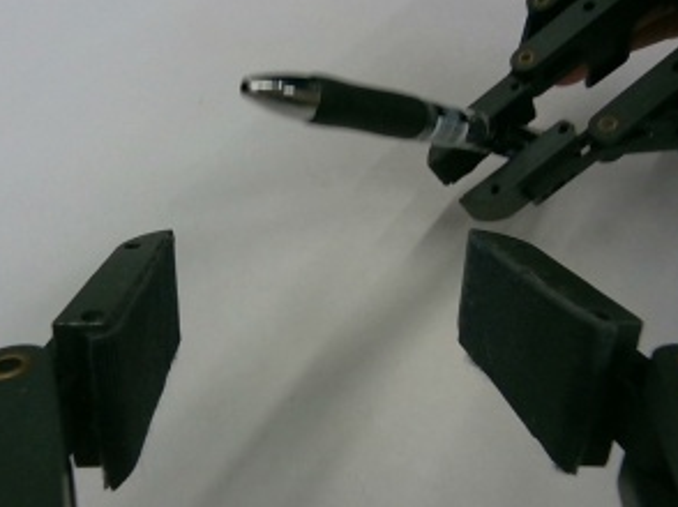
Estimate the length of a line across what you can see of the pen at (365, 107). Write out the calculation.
True size: about 1.1 cm
Edges: (362, 129), (369, 89)
Size in pixels = sqrt((369 - 362)^2 + (129 - 89)^2) = 41 px
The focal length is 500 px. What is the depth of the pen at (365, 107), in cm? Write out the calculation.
Distance = focal length * true size / size in pixels = 500 * 1.1 / 41 = 13.4 cm
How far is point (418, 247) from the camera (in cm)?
20.0
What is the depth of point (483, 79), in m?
0.264
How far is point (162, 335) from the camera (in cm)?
9.2
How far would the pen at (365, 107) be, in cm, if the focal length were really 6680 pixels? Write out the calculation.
Distance = focal length * true size / size in pixels = 6680 * 1.1 / 41 = 179.2 cm
